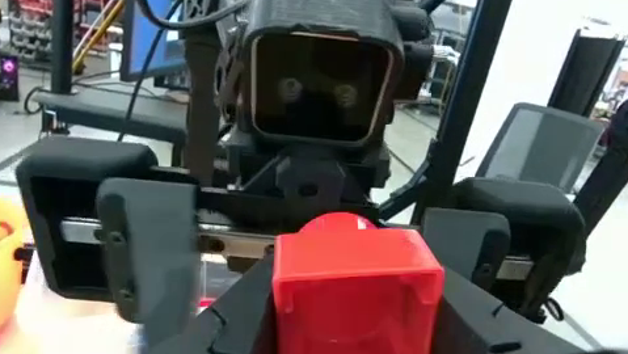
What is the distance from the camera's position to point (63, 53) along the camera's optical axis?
1.054 metres

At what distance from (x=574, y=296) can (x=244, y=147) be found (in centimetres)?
331.8

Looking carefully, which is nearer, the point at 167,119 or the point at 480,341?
the point at 480,341

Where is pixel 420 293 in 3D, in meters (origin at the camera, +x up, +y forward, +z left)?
(-0.022, 0.081, -0.020)

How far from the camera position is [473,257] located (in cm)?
13.4

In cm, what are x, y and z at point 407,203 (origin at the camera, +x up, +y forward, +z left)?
(-4.2, 65.5, -14.2)

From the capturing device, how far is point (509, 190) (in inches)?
5.81

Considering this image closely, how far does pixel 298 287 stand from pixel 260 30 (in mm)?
80

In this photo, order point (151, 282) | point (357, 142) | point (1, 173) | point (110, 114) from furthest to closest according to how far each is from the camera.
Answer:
point (1, 173) → point (110, 114) → point (357, 142) → point (151, 282)

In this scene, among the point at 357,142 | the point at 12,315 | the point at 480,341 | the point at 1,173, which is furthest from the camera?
the point at 1,173

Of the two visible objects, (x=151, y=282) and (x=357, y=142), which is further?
(x=357, y=142)

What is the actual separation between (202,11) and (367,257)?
0.411m

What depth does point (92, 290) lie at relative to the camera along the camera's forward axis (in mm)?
154

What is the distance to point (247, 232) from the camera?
5.92 inches

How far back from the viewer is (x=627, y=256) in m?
3.656

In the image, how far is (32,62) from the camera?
185.97 inches

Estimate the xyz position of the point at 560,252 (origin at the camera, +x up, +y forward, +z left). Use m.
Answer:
(-0.026, 0.147, -0.084)

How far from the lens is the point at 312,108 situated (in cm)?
14.8

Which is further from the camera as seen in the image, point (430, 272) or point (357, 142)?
point (357, 142)

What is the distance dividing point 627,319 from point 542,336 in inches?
133.47

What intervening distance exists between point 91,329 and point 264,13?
54.4 cm

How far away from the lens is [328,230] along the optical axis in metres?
0.099
